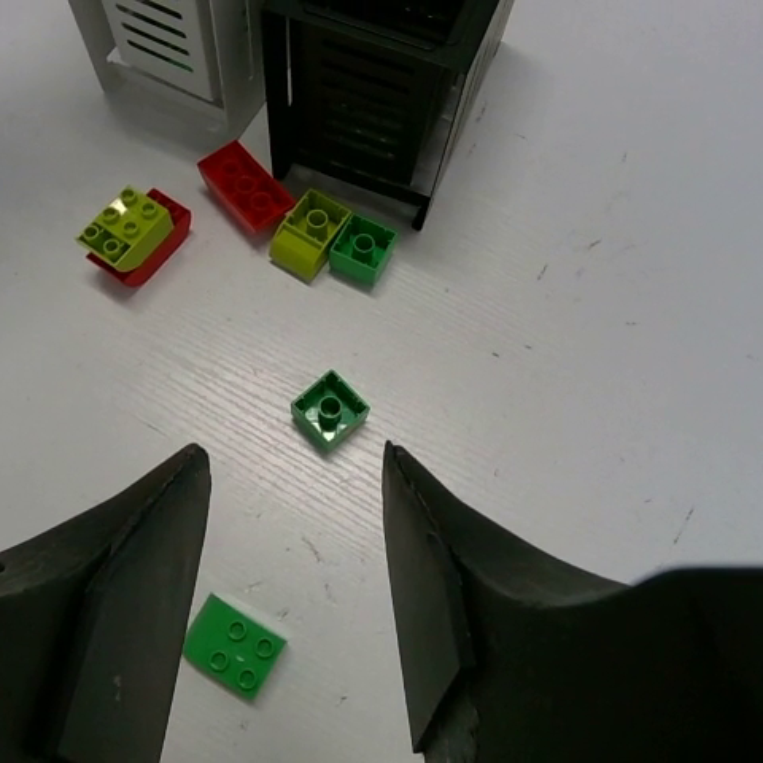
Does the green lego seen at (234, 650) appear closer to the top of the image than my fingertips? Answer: No
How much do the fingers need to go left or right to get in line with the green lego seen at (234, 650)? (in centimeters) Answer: Left: 3.7 centimeters
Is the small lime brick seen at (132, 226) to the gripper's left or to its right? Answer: Left
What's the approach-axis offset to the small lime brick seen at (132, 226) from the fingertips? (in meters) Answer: About 0.222 meters
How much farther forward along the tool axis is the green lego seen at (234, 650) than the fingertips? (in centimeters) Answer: About 1.2 centimeters
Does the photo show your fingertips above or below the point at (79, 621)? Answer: Above
